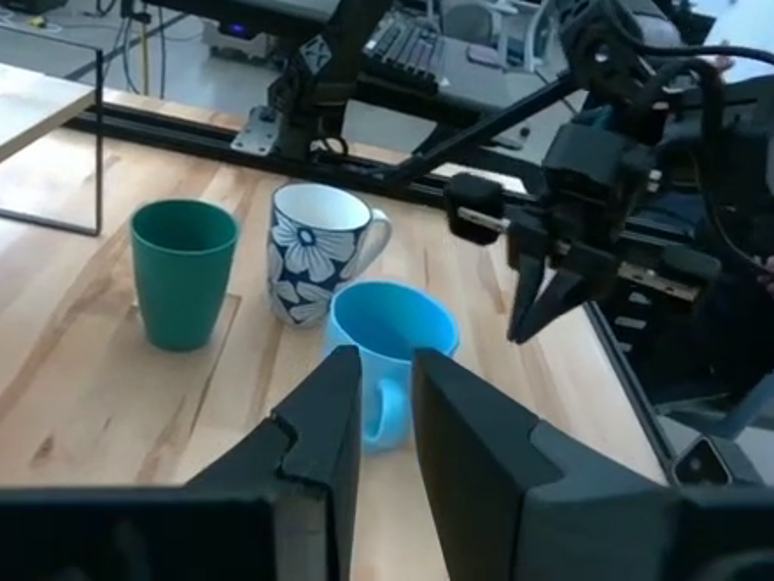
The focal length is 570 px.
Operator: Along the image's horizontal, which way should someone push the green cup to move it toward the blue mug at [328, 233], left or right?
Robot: right
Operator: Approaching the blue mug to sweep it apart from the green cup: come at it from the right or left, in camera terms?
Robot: left
